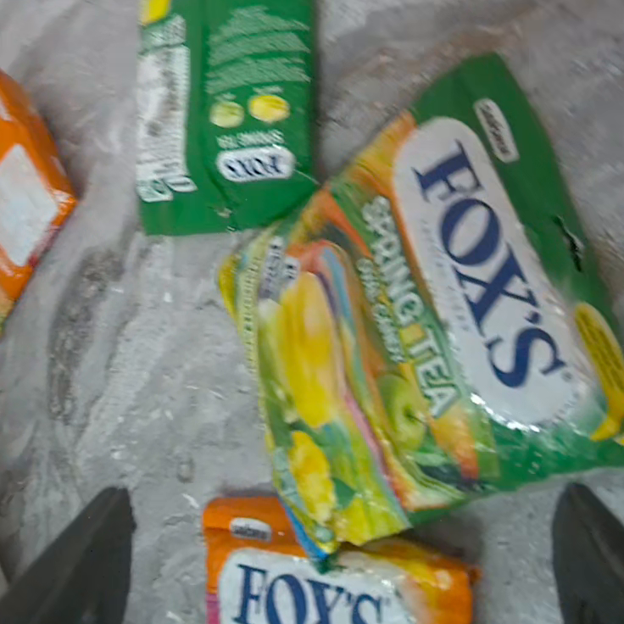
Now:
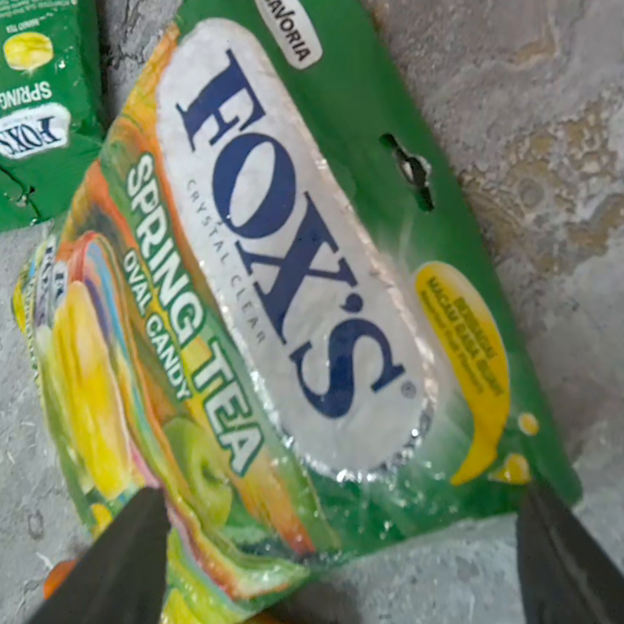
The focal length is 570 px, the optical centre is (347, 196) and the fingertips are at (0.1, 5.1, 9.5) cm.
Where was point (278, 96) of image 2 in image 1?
[491, 177]
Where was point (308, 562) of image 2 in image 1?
[465, 488]
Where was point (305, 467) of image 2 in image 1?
[486, 417]
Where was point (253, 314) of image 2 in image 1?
[461, 314]
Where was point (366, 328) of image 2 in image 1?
[541, 334]
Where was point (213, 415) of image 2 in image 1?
[420, 375]
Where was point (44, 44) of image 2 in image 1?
[282, 105]
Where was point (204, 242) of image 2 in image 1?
[429, 262]
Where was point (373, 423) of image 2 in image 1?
[540, 394]
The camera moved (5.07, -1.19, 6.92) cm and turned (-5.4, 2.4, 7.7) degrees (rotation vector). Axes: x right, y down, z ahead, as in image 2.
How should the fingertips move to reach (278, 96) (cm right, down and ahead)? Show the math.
In image 1: (491, 177)
Lens distortion: small
With the camera's turn undone = (491, 177) rotated by (5.4, -2.4, -7.7) degrees = (460, 106)
Shift in x = 460 − 278 = 182 px
Pixels from centre = 460 − 347 = 113 px
Depth = (focal length × move right − pixels from centre × move ahead) / shift = (570 × 5.07 − 113 × 6.92) / 182 = (2889.9 − 781.96) / 182 = 2107.94 / 182 = 11.6 cm
Right of the camera = (x − centre x) × depth / focal length = (278 − 347) × 11.6 / 570 = -1.4 cm
Down from the camera = (y − centre y) × depth / focal length = (96 − 196) × 11.6 / 570 = -2.0 cm
From the fingertips = (right, down, depth) − fingertips = (-1.4, -2.0, 11.6) − (0.1, 5.1, 9.5) = (-1.5, -7.1, 2.1) cm
Would the fingertips close on that exact spot? no
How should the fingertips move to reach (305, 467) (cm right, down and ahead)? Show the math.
In image 1: (486, 417)
Lens distortion: small
With the camera's turn undone = (486, 417) rotated by (5.4, -2.4, -7.7) degrees = (481, 338)
Shift in x = 481 − 305 = 176 px
Pixels from centre = 481 − 347 = 134 px
Depth = (focal length × move right − pixels from centre × move ahead) / shift = (570 × 5.07 − 134 × 6.92) / 176 = (2889.9 − 927.28) / 176 = 1962.62 / 176 = 11.2 cm
Right of the camera ≈ -0.8 cm
Down from the camera ≈ 4.9 cm
From the fingertips = (right, down, depth) − fingertips = (-0.8, 4.9, 11.2) − (0.1, 5.1, 9.5) = (-0.9, -0.2, 1.7) cm
Would the fingertips close on that exact spot? maybe
